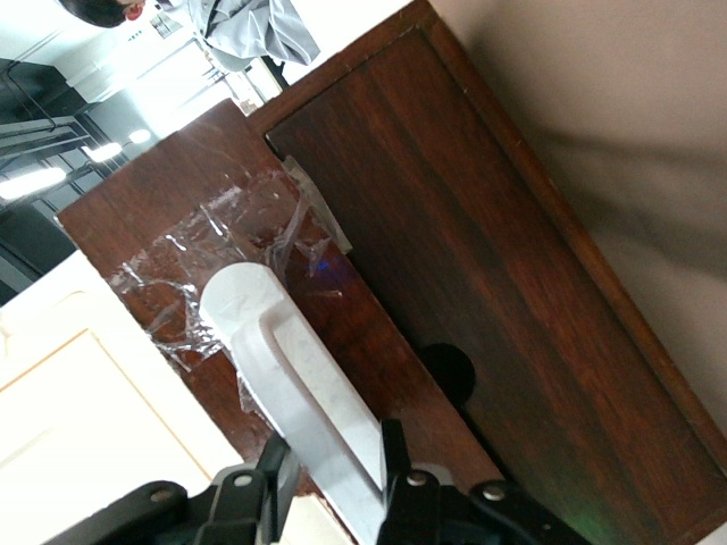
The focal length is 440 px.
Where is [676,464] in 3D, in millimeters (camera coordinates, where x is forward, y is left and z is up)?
(268, -189, -114)

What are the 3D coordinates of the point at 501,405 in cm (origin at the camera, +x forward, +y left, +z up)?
(25.8, -7.9, -7.5)

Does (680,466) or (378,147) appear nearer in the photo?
(378,147)

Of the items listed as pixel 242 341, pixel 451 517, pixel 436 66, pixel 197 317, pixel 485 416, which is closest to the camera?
pixel 451 517

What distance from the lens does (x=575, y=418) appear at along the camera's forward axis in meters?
0.261

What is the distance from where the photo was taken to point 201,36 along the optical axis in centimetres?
100.0

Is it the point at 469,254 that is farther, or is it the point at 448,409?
the point at 469,254

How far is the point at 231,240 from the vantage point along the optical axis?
17.2 cm

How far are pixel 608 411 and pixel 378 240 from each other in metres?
0.172

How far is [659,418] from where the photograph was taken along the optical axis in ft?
0.872

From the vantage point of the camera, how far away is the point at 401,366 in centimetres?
18.1

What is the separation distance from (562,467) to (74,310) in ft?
0.958

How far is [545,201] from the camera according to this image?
250mm

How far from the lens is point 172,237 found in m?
0.170

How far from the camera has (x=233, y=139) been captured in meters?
0.173

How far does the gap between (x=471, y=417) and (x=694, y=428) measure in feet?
0.459

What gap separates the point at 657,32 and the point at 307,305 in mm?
152

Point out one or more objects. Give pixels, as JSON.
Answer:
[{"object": "handle", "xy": [284, 352]}]
